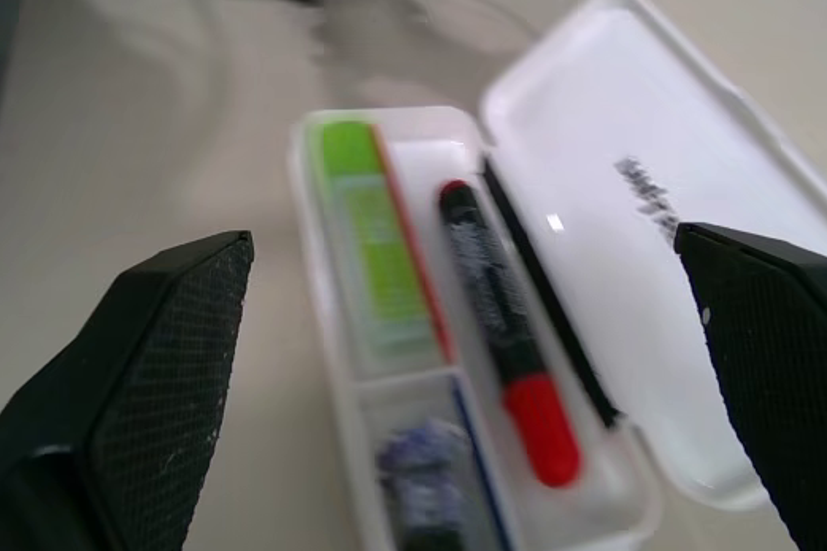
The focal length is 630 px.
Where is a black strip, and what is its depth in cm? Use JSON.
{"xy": [561, 323], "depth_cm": 23.6}
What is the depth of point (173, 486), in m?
0.069
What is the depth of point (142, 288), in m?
0.071
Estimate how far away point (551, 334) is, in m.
0.240
